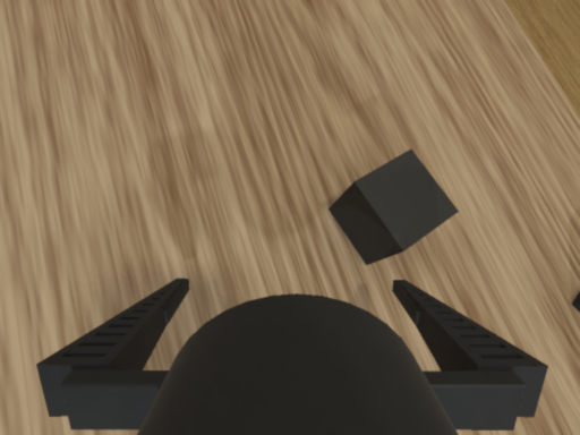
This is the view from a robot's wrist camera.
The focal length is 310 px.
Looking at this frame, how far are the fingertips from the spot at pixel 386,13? 26.3 cm
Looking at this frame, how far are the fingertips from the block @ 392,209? 6.7 cm
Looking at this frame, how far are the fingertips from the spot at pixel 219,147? 10.3 cm
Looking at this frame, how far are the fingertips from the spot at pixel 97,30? 21.8 cm
